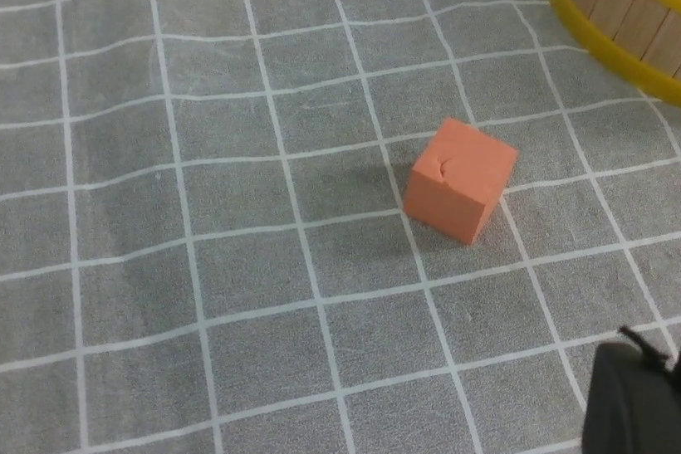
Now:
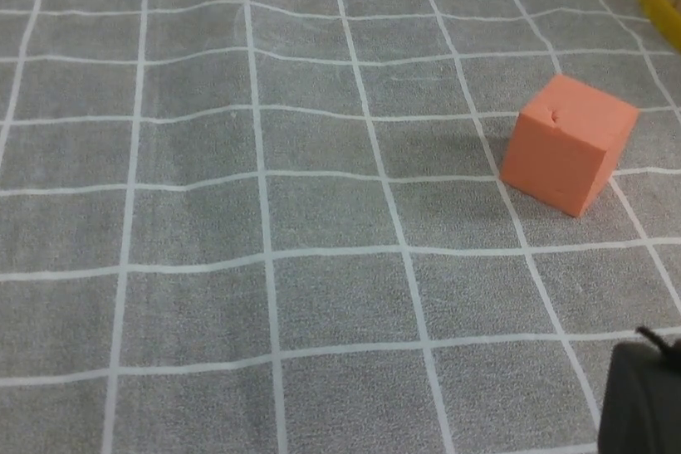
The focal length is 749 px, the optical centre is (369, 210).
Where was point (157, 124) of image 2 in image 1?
[90, 190]
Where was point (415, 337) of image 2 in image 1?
[330, 387]
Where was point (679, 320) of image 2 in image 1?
[549, 338]
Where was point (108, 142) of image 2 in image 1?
[48, 217]
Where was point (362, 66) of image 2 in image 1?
[275, 96]
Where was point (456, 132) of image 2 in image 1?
[364, 162]
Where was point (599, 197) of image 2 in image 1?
[490, 220]
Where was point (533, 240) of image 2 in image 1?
[431, 273]
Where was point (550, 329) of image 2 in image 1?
[442, 362]
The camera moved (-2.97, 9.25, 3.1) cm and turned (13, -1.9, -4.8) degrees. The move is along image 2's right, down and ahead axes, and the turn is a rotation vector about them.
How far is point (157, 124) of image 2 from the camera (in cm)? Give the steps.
Same point in image 1: (90, 190)
Lens distortion: small
Corrected for the turn = (90, 190) rotated by (-13, 1.9, 4.8) degrees = (109, 338)
Shift in y = 338 - 124 = 214 px
Pixels from centre = 338 - 210 = 128 px
Depth = (focal length * move down - pixels from centre * move ahead) / shift = (749 * 9.25 - 128 * 3.1) / 214 = (6928.25 - 396.8) / 214 = 6531.45 / 214 = 30.5 cm
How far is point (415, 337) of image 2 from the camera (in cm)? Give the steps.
Same point in image 1: (330, 387)
Lens distortion: small
Corrected for the turn = (330, 387) rotated by (-13, 1.9, 4.8) degrees = (329, 576)
Shift in y = 576 - 337 = 239 px
Pixels from centre = 576 - 210 = 366 px
Depth = (focal length * move down - pixels from centre * move ahead) / shift = (749 * 9.25 - 366 * 3.1) / 239 = (6928.25 - 1134.6) / 239 = 5793.65 / 239 = 24.2 cm
